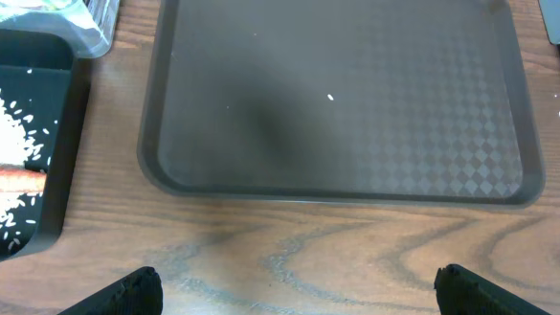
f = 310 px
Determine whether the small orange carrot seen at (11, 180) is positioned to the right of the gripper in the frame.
no
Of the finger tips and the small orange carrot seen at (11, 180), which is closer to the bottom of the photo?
the finger tips
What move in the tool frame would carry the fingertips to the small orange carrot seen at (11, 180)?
left: 23.4 centimeters / down: 4.5 centimeters / forward: 15.2 centimeters
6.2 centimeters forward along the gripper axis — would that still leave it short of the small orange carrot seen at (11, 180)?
yes
